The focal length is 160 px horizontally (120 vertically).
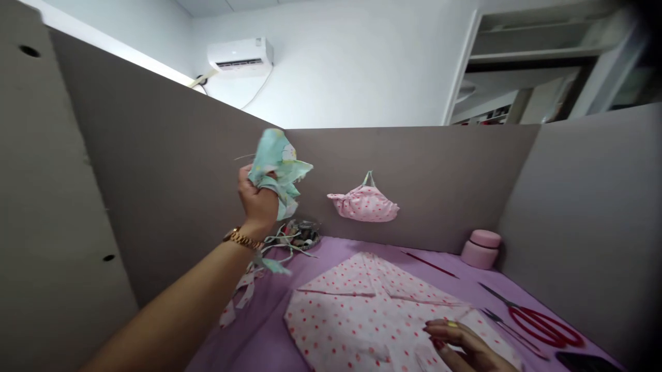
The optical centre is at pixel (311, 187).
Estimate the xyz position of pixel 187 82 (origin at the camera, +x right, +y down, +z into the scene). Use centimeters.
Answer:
(-155.3, -173.5, 201.1)

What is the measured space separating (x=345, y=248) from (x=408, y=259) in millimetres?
223

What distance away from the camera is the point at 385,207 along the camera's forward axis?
0.539m

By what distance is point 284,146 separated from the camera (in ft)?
0.822

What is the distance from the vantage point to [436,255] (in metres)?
0.620

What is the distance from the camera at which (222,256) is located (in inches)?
7.66

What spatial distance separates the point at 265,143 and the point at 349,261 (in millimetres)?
581

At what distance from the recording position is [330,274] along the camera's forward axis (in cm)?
48.7

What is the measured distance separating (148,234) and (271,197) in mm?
707

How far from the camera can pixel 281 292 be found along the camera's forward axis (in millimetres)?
417

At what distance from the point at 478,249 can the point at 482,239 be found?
0.049 metres

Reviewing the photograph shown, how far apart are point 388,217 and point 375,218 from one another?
0.042 meters

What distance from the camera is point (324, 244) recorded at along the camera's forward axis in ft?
2.165

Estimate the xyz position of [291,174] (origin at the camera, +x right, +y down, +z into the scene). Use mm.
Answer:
(-31, -24, 248)

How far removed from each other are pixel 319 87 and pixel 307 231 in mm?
2292

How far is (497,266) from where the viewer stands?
55.3 cm

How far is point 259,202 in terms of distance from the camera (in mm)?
228

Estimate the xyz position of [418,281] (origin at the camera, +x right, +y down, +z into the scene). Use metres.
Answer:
(0.318, 0.379, 0.478)

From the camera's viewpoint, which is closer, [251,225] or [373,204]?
[251,225]
